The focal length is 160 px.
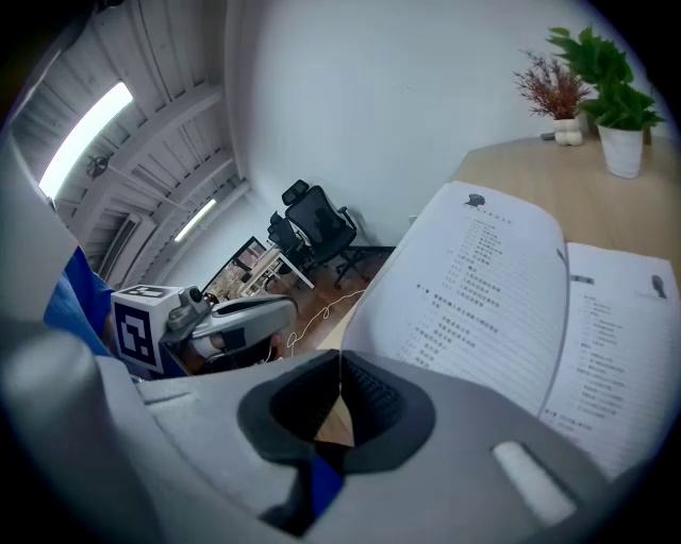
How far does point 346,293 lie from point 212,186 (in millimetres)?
4578

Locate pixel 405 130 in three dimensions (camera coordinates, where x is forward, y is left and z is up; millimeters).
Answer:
(670, -359, 769)

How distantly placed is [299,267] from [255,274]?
819 millimetres

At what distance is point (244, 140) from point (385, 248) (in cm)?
272.7

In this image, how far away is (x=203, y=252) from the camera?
3.87 metres

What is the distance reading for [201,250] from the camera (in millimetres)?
3831

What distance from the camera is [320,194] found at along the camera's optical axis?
172.2 cm

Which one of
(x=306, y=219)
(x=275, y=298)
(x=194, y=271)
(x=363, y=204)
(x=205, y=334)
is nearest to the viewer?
(x=205, y=334)

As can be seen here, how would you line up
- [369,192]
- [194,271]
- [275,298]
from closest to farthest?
[275,298]
[369,192]
[194,271]

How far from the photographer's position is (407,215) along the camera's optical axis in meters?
1.19

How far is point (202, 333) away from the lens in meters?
0.12

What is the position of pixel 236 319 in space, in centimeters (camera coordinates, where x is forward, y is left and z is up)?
(13.3, 9.7, -4.6)

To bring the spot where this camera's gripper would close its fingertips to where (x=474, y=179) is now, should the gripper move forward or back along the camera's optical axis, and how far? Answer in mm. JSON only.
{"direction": "forward", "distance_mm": 242}

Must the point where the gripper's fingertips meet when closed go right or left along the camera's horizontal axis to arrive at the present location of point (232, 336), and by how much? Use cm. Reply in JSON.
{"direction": "left", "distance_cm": 9.2}

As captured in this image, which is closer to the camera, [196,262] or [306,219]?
[306,219]

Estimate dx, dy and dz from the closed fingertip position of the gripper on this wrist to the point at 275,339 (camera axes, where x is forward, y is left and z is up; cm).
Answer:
(7.5, 7.3, -3.2)

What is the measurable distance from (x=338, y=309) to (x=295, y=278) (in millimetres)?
1649

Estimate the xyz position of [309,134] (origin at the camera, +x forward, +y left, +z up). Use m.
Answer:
(1.143, 0.270, 1.200)

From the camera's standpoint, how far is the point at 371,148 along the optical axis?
0.91m

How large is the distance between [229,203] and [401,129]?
4673 mm

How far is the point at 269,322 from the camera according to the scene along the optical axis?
145 millimetres

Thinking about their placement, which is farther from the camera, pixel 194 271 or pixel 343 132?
pixel 194 271

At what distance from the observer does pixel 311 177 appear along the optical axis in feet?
5.56

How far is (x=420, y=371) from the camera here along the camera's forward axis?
7.0 centimetres

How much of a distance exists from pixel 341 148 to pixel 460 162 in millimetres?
869

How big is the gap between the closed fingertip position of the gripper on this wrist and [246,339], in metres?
0.09

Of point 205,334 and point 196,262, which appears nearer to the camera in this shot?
point 205,334
